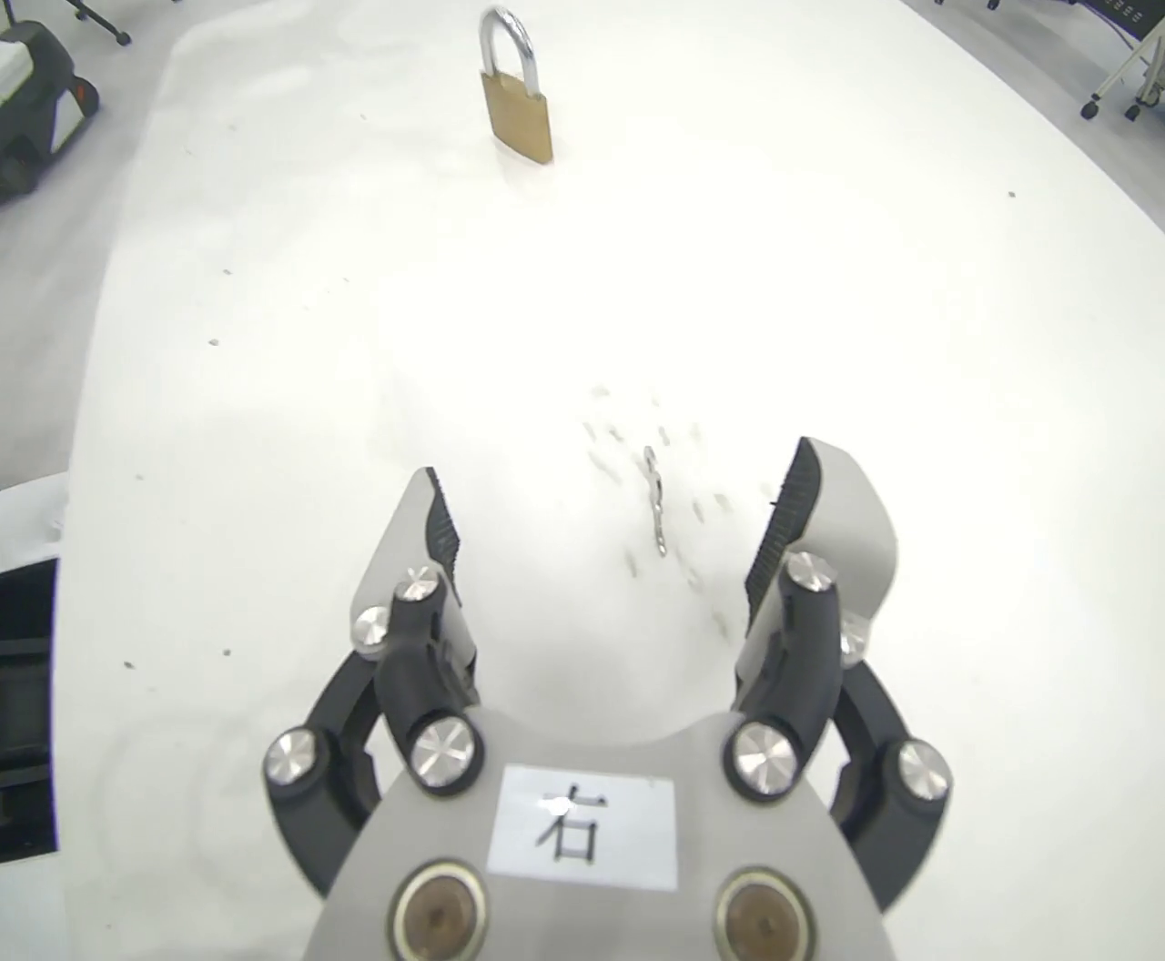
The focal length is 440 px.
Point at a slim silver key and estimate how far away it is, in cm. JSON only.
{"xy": [649, 455], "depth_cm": 15.8}
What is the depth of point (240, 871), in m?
0.111
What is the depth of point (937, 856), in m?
0.110
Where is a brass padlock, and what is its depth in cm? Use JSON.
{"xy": [520, 118], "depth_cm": 21.3}
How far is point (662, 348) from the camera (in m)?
0.177
